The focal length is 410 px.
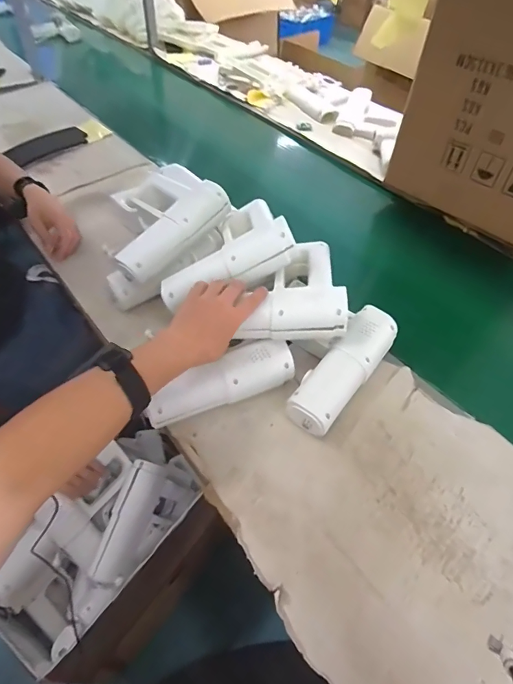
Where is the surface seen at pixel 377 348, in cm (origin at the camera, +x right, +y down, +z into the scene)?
(17.3, 1.0, 59.2)

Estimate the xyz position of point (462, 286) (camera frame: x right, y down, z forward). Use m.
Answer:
(0.480, -0.129, 0.964)

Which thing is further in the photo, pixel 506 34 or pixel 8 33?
pixel 8 33

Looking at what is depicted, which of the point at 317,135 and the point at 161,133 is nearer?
the point at 317,135

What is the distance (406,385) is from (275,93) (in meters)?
1.090

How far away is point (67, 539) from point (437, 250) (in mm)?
971

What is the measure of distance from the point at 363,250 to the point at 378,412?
568 millimetres

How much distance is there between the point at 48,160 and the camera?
103.4 cm

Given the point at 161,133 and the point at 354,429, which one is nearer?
the point at 354,429

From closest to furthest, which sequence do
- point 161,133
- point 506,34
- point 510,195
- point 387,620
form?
point 387,620 < point 506,34 < point 510,195 < point 161,133

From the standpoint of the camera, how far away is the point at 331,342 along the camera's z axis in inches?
23.82

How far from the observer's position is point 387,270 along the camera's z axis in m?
1.022

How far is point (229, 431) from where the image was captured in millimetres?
568

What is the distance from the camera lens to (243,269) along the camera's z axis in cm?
59.1

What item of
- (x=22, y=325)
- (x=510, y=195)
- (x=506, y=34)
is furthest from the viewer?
(x=22, y=325)

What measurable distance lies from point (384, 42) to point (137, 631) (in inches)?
43.20

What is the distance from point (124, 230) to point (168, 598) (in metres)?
0.826

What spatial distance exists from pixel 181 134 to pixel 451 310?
162.7 cm

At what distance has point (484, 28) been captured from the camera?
0.666 meters

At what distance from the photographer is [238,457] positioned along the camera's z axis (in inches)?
21.37

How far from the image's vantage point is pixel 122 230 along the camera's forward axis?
0.850m

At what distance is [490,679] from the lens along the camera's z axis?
15.64 inches

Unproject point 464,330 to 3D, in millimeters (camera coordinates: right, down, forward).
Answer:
(504, -28, 1007)
